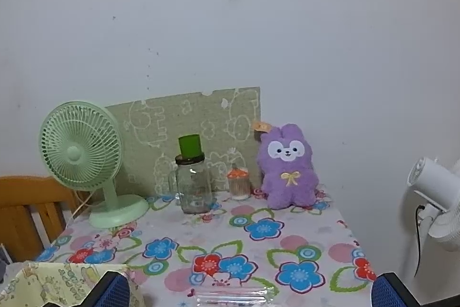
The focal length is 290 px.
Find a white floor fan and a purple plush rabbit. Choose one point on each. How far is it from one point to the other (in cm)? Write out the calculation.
White floor fan: at (459, 199), depth ≈ 63.3 cm
Purple plush rabbit: at (289, 166), depth ≈ 69.3 cm
Offset in the image plane ≈ 46.9 cm
Depth offset = 69.3 - 63.3 = 6.0 cm
Distance = √(offset in the image plane² + depth offset²) = √(46.9² + 6.0²) = 47.3 cm
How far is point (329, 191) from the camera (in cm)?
84.7
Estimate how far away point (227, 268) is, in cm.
50.0
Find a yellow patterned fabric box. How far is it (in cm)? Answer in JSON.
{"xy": [29, 303], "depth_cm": 33.5}
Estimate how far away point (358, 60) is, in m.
0.707
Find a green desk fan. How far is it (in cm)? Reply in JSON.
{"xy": [86, 163], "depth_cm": 57.5}
